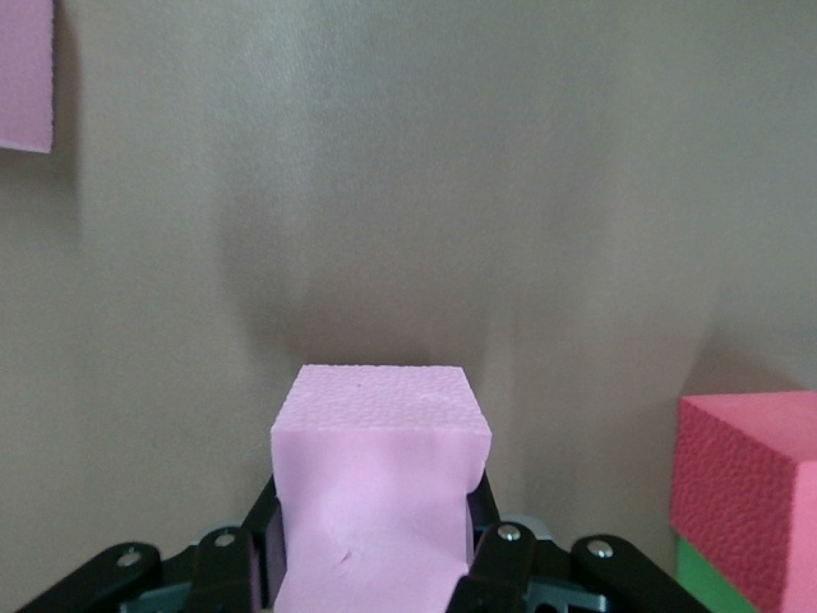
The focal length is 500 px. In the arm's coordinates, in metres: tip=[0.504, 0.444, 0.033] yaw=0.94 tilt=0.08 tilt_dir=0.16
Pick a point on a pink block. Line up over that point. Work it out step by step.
Pink block: at (375, 439)
Going straight down, the gripper lands at: (379, 488)
Gap right in the image ~ 0.000 m
Gap up in the image ~ 0.031 m
Image right, in the arm's axes = (cos(yaw), sin(yaw)) = (cos(0.94), sin(0.94)) = (0.590, 0.808)
Image up, in the arm's axes = (-sin(yaw), cos(yaw)) = (-0.808, 0.590)
Move = gap right * image right + gap up * image up = 0.000 * (0.590, 0.808) + 0.031 * (-0.808, 0.590) = (-0.025, 0.018) m
Goal = tip + move = (0.504, 0.444) + (-0.025, 0.018) = (0.479, 0.462) m
Length of the move = sqrt((-0.025)**2 + 0.018**2) = 0.031 m
Lined up before the move (within 0.02 m)? 0.031 >= 0.02, so no
